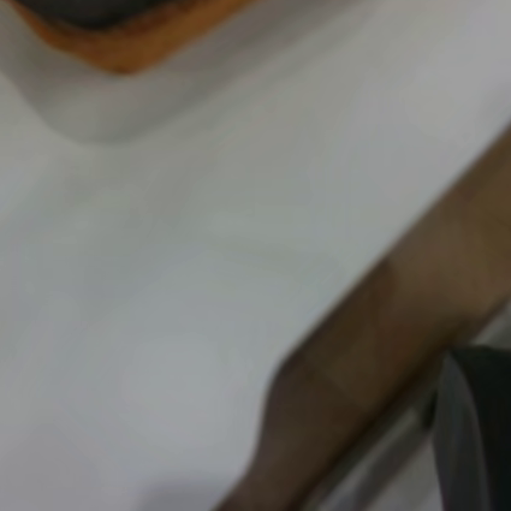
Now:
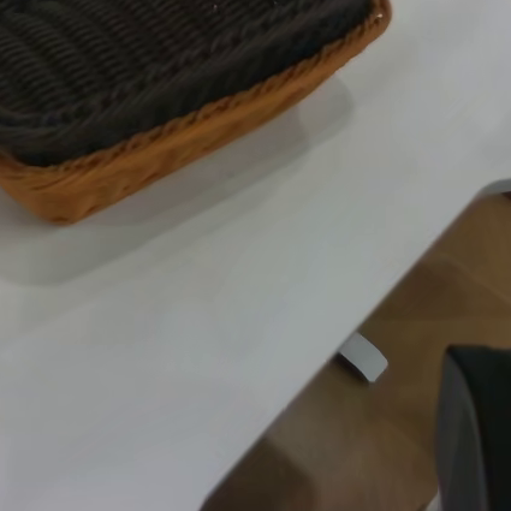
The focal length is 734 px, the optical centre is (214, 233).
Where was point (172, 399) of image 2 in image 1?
[250, 267]
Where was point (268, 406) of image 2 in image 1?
[351, 275]
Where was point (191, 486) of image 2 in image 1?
[270, 354]
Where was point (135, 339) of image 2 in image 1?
[210, 204]
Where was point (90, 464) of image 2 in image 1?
[169, 333]
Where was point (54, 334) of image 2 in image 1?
[126, 199]
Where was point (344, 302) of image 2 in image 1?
[443, 157]
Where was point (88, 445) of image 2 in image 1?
[166, 314]
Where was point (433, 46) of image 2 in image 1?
out of view
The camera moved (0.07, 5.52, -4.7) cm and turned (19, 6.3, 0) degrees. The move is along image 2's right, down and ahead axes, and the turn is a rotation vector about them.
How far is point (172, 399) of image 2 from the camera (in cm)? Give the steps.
Same point in image 1: (250, 267)
Lens distortion: small
Corrected for the turn = (250, 267) rotated by (-19, -6.3, 0) degrees = (168, 525)
Shift in y = 525 - 399 = 126 px
Pixels from centre = 525 - 233 = 292 px
Depth = (focal length * move down - pixels from centre * move ahead) / shift = (734 * 5.52 - 292 * (-4.7)) / 126 = (4051.68 - (-1372.4)) / 126 = 5424.08 / 126 = 43.0 cm
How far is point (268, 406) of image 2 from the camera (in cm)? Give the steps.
Same point in image 1: (351, 275)
Lens distortion: small
Corrected for the turn = (351, 275) rotated by (-19, -6.3, 0) degrees = (275, 531)
Shift in y = 531 - 406 = 125 px
Pixels from centre = 531 - 233 = 298 px
Depth = (focal length * move down - pixels from centre * move ahead) / shift = (734 * 5.52 - 298 * (-4.7)) / 125 = (4051.68 - (-1400.6)) / 125 = 5452.28 / 125 = 43.6 cm
